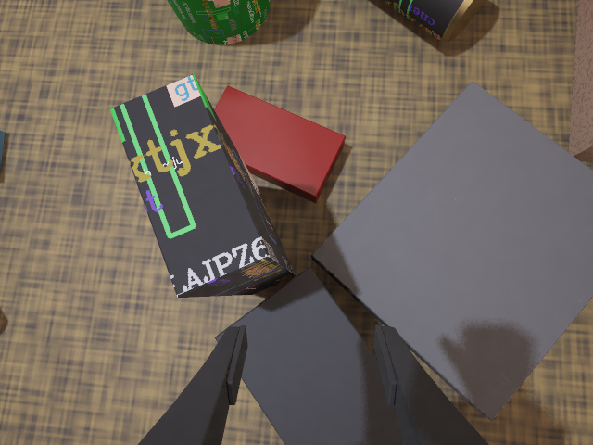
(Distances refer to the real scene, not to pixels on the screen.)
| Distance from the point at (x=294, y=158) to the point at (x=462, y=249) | 14.6 centimeters |
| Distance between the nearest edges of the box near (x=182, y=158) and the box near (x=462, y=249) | 1.8 centimeters |
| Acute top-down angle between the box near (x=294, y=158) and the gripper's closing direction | 26 degrees |
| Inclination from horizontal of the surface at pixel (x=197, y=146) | 0 degrees |
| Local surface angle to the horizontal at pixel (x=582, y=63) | 90 degrees |
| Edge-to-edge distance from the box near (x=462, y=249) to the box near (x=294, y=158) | 3.0 centimeters |
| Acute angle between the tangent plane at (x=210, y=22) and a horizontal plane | 86 degrees |
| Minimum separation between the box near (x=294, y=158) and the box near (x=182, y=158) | 0.7 centimeters |
